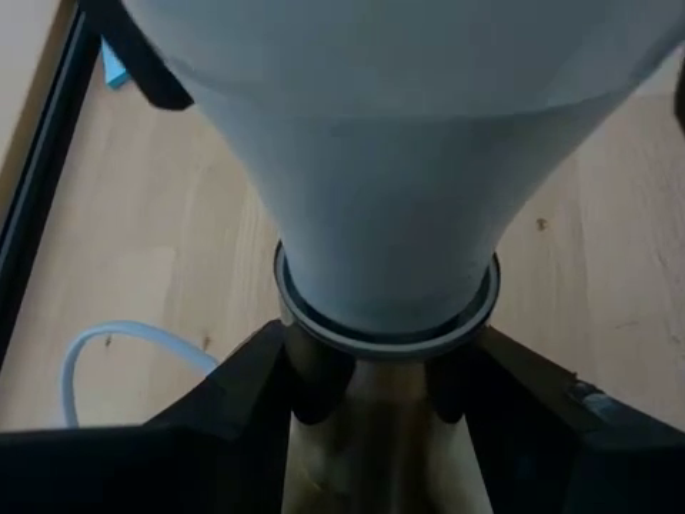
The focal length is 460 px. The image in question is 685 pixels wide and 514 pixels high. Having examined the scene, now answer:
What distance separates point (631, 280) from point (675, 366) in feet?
0.110

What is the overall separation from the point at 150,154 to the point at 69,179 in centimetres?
7.5

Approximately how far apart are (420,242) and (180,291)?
22.6cm

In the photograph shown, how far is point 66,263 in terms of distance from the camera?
0.301 m

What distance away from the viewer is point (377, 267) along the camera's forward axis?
0.060 meters

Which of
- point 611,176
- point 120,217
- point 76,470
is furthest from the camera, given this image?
point 120,217

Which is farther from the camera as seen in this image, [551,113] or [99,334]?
[99,334]

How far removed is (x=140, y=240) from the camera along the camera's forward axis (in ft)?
0.926

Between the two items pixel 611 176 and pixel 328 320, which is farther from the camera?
pixel 611 176

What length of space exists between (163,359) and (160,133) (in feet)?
0.500

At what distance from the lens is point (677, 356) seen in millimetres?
165

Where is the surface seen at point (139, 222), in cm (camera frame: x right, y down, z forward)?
(-12.8, -2.2, 28.8)

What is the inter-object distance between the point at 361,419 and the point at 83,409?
0.779ft

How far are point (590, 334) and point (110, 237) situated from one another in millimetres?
272

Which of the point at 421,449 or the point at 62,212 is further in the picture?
the point at 62,212

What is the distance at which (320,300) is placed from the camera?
0.071 m

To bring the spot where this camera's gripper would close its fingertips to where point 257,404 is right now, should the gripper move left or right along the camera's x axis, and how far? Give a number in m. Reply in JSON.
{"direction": "left", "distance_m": 0.021}

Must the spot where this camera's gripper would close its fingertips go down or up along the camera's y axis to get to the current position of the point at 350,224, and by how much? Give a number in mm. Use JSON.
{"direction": "up", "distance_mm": 24}

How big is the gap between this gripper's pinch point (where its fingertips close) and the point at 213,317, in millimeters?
154

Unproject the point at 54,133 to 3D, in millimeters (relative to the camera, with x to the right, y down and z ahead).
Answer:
(-214, -92, 337)

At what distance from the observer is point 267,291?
0.237 metres

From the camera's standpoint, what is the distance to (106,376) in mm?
257

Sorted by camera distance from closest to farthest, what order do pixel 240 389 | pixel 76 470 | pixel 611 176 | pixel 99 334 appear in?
pixel 76 470 < pixel 240 389 < pixel 611 176 < pixel 99 334

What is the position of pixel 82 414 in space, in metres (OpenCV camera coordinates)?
(-0.146, 0.089, 0.254)

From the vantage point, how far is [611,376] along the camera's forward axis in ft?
0.558

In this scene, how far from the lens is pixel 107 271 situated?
28.4 centimetres

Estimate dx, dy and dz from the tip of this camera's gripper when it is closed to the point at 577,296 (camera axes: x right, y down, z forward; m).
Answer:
(0.084, -0.004, 0.073)
